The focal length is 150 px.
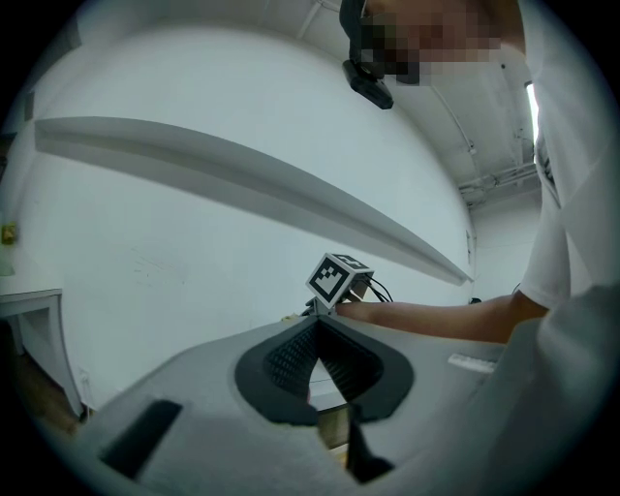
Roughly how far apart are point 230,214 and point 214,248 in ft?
0.464

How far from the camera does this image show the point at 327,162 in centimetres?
53.9

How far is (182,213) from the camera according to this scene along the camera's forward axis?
43.2cm

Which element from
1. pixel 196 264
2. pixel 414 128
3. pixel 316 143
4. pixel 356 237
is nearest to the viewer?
pixel 196 264

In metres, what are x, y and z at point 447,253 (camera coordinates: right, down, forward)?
(1.251, 0.056, 1.065)

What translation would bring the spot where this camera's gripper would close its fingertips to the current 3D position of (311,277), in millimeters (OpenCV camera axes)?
(-8, -5, 122)

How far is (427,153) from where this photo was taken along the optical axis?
125.8cm

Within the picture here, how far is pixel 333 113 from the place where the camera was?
615 millimetres

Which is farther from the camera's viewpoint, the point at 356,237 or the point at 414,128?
the point at 414,128

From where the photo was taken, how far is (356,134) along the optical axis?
665 mm

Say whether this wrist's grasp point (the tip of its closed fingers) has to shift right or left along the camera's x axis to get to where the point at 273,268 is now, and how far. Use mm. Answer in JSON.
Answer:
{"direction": "left", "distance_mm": 156}

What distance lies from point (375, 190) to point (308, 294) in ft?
1.898

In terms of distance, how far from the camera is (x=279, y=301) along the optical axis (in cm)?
55.0

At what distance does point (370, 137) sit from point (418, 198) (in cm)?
53.3

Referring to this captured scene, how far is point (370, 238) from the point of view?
82.6 cm

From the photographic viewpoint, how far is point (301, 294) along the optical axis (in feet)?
1.951

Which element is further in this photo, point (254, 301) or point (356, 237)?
point (356, 237)

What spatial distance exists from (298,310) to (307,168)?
0.559 m

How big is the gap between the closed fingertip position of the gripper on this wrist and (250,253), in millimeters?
484

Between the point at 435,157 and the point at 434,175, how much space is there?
0.615 metres

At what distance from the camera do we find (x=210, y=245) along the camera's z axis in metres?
0.469

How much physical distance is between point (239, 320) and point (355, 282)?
0.473 meters

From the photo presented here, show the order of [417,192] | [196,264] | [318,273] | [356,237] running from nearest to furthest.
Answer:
[318,273], [196,264], [356,237], [417,192]

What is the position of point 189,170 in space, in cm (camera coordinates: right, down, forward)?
(-49.5, -31.1, 45.1)

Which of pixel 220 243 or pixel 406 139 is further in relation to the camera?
pixel 406 139

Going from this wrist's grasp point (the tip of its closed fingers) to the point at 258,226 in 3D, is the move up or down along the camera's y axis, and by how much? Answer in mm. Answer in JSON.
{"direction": "up", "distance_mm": 137}

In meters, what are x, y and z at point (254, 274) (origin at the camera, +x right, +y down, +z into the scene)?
(-0.215, 0.103, 0.524)
